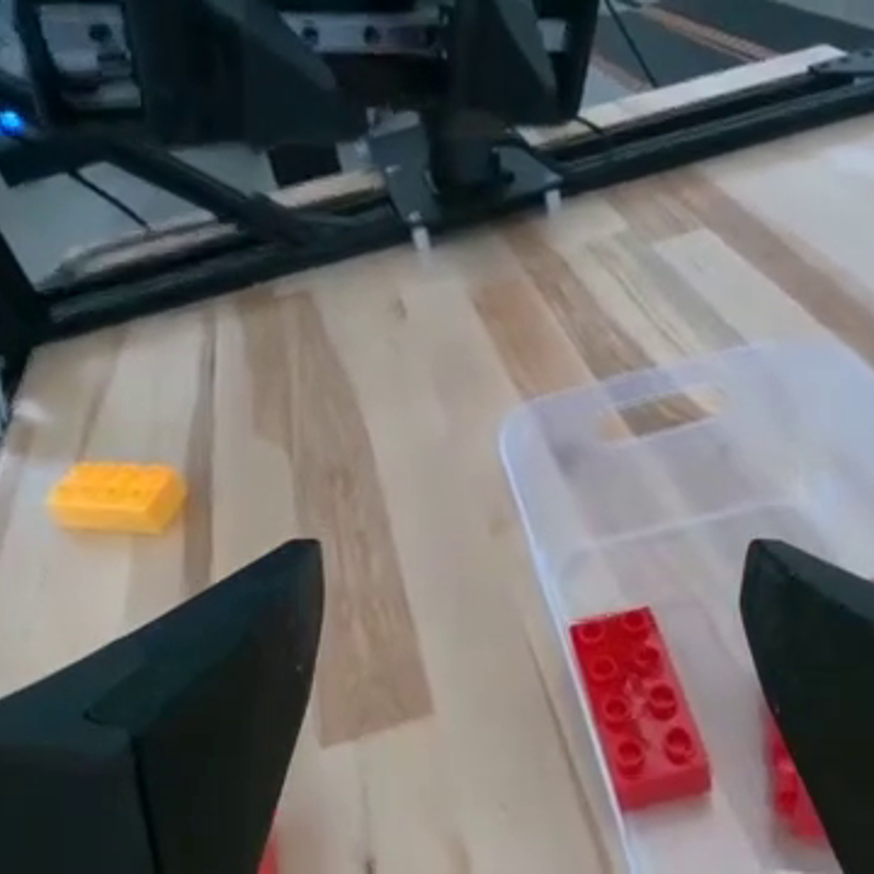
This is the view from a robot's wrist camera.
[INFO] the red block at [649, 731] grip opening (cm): 3
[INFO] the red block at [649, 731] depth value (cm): 26
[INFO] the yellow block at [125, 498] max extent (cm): 7
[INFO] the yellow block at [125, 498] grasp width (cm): 4
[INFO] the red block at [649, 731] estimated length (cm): 6
